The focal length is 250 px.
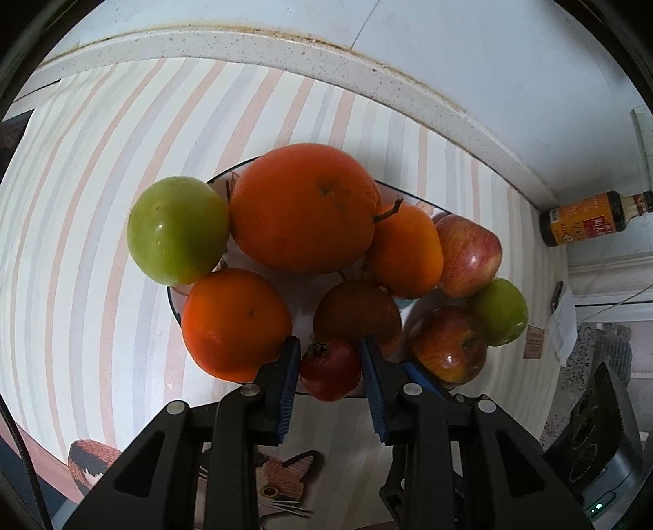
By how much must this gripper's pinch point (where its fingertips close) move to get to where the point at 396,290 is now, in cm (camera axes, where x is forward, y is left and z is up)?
(1.8, -4.2, 2.6)

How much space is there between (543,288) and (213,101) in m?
0.51

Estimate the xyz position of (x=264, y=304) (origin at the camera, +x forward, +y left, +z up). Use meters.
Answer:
(0.120, 0.031, -0.013)

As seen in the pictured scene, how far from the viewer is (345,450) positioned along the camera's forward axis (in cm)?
17.8

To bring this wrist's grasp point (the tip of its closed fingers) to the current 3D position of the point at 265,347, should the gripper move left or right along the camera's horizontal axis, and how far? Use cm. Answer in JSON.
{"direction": "left", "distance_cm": 3.1}

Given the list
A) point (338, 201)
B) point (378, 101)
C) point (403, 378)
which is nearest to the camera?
point (403, 378)

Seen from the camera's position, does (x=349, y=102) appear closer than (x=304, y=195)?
No

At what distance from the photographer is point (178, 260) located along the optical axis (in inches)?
3.55

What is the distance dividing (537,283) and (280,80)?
435 mm

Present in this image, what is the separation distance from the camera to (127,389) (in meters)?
0.13

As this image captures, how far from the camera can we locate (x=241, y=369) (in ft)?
0.37

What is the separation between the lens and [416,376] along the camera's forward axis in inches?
5.54

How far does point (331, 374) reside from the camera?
4.03 inches

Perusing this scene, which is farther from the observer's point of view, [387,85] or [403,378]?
[387,85]

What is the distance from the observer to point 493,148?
235mm

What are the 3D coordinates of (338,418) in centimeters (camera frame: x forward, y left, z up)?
(17.9, -0.8, -11.4)

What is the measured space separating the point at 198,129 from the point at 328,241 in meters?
0.16

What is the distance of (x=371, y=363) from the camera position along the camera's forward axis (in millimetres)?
93

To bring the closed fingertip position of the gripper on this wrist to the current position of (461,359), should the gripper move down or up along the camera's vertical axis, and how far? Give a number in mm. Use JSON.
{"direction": "down", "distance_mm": 21}

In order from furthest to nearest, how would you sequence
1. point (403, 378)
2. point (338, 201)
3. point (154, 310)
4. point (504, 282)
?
point (504, 282), point (154, 310), point (338, 201), point (403, 378)

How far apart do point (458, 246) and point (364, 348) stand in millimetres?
104

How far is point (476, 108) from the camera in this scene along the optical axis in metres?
0.20

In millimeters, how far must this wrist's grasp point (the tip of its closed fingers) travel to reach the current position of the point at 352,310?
22

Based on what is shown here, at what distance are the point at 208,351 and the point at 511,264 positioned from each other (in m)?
0.34

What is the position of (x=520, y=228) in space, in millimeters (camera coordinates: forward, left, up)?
(279, -278, 70)

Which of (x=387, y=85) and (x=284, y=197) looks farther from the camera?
(x=387, y=85)

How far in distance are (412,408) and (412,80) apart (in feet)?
0.91
